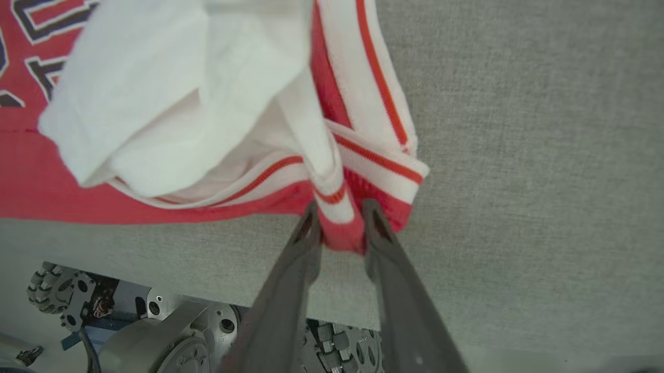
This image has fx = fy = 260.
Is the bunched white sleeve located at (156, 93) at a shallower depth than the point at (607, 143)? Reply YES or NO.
YES
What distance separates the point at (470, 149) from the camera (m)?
0.112m
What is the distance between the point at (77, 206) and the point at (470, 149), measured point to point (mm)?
208mm
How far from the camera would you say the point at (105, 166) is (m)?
0.085m
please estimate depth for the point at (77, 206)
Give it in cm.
14.0cm
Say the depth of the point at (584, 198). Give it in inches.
4.4in
